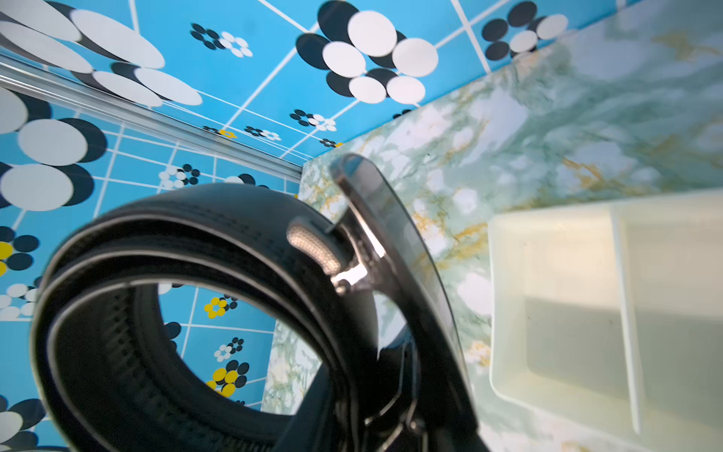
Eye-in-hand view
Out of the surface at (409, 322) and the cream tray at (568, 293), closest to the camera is the surface at (409, 322).
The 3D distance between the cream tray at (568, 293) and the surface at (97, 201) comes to 757 millimetres.
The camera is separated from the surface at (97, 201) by 489 millimetres.
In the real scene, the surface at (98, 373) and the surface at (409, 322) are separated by 124 millimetres, point to point.
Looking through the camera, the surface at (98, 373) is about 97 millimetres away.
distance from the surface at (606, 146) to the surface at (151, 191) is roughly 746 millimetres
